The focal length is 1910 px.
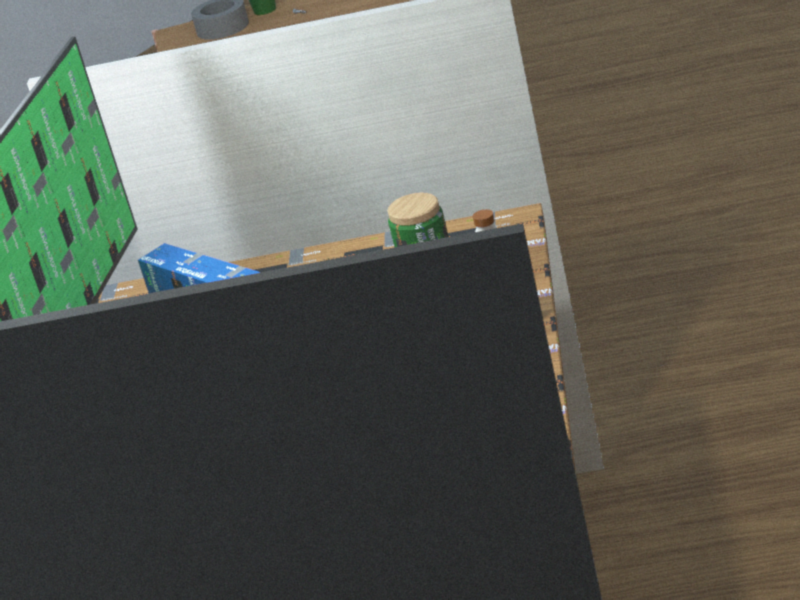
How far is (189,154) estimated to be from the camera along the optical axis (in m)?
3.28

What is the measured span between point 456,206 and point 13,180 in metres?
0.93

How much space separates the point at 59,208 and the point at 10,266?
197 mm

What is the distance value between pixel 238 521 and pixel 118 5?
3.91m

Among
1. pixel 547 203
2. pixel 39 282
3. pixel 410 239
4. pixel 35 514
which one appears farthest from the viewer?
pixel 547 203

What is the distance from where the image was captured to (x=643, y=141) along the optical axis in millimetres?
4743

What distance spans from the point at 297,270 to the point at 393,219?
772 mm

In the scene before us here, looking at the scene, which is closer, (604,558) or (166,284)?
(166,284)

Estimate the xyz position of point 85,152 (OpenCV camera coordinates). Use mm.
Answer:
(-477, -224, 2898)

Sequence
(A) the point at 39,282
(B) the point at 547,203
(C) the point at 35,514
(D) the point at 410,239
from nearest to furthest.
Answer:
1. (C) the point at 35,514
2. (A) the point at 39,282
3. (D) the point at 410,239
4. (B) the point at 547,203

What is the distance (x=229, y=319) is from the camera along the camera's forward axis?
213.4 centimetres

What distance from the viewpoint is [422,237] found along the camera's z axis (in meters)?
2.87

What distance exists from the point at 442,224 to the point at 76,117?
574mm

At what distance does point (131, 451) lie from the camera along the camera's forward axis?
7.296ft

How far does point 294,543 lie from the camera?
228.9 centimetres

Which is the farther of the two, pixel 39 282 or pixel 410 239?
pixel 410 239

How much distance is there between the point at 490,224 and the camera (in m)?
2.72

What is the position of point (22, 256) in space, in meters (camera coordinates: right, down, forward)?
(-0.524, -0.060, 2.653)

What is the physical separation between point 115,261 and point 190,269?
0.822 ft

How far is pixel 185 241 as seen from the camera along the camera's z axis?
336.4cm

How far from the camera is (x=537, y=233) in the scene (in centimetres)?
304.5

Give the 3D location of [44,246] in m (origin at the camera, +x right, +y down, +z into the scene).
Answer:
(-0.507, -0.076, 2.725)
